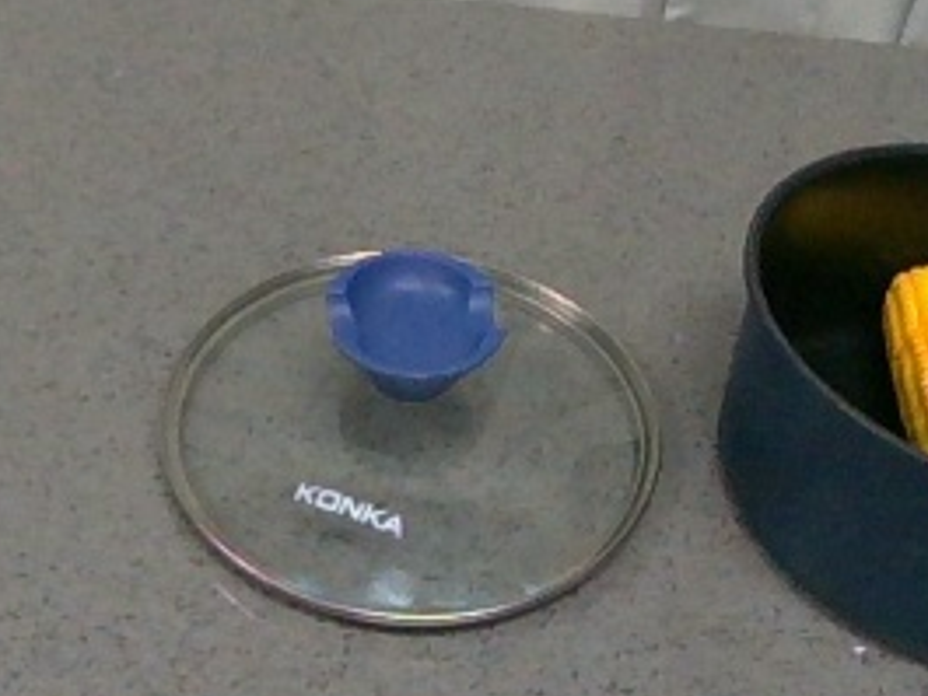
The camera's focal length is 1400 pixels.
The estimated width of the lid near (407, 438) is 166 mm.
In this image, the depth of the lid near (407, 438) is roughly 477 mm.
